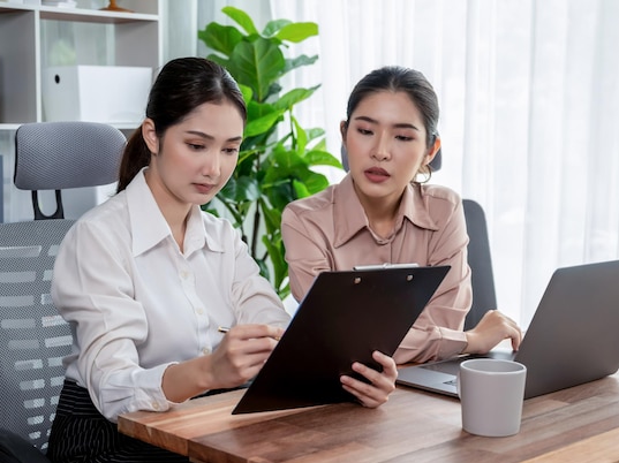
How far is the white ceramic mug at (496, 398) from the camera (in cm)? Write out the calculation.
Opposite edges: (491, 359), (491, 436)
Physical size ≈ 10.7 cm
Apparent size = 436 - 359 = 77 px
Focal length ≈ 1000 px
Distance from the camera = focal length * physical size / apparent size = 1000 * 10.7 / 77 = 139.0 cm
